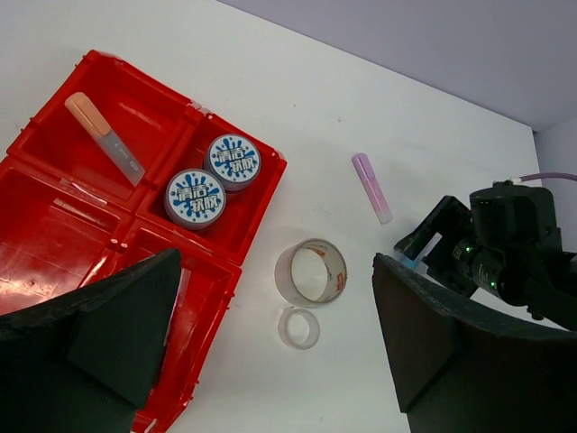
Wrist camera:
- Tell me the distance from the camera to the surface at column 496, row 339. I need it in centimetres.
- approximately 6.0 centimetres
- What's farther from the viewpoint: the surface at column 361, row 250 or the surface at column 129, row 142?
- the surface at column 361, row 250
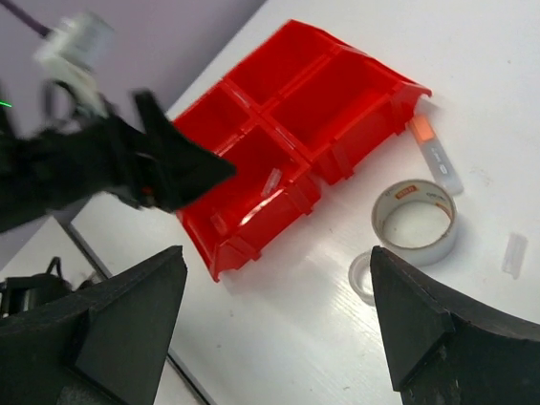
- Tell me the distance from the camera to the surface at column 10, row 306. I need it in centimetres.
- approximately 40.8 centimetres
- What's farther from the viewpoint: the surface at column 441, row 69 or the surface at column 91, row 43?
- the surface at column 441, row 69
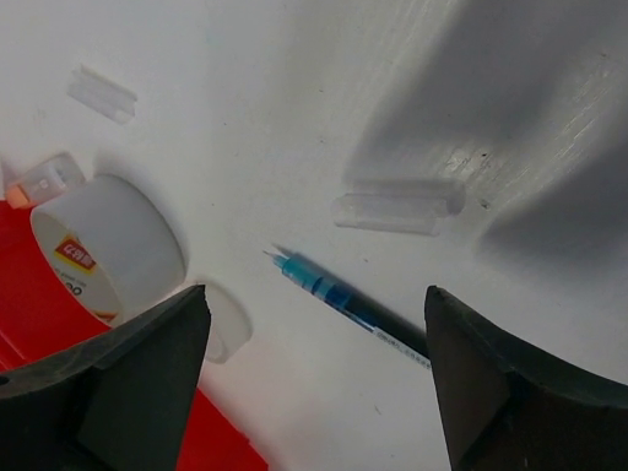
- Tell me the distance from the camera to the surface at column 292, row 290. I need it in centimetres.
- approximately 23.9 centimetres
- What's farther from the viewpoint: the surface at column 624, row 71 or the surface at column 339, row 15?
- the surface at column 339, row 15
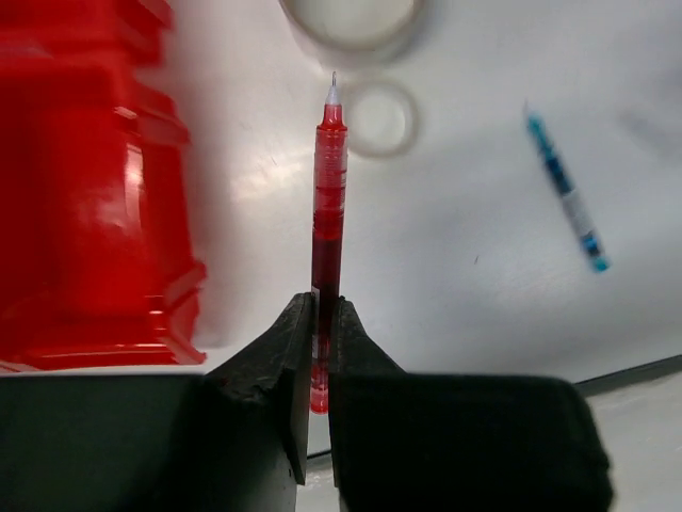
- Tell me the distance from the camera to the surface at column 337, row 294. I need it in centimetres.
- approximately 13.8 centimetres
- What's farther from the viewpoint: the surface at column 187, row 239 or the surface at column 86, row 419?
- the surface at column 187, row 239
